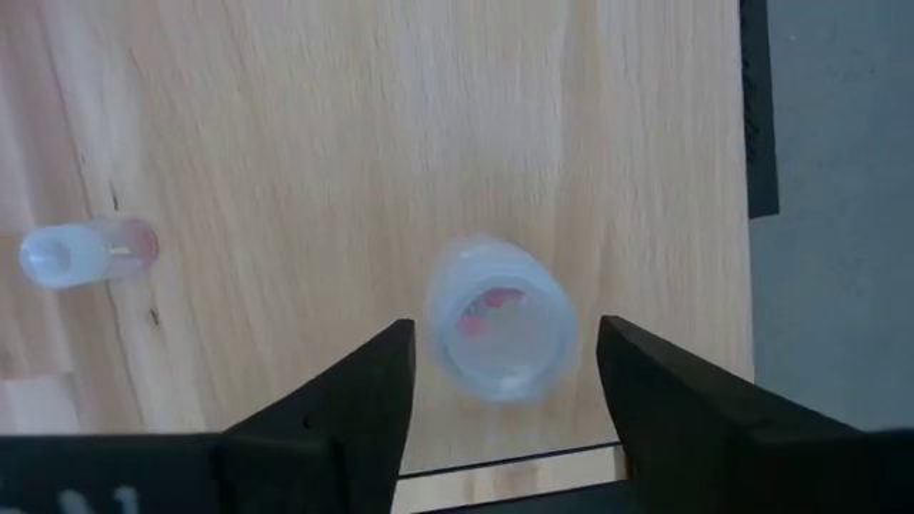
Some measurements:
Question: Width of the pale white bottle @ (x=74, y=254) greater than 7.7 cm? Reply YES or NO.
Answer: NO

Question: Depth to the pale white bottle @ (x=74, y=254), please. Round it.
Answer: about 9 in

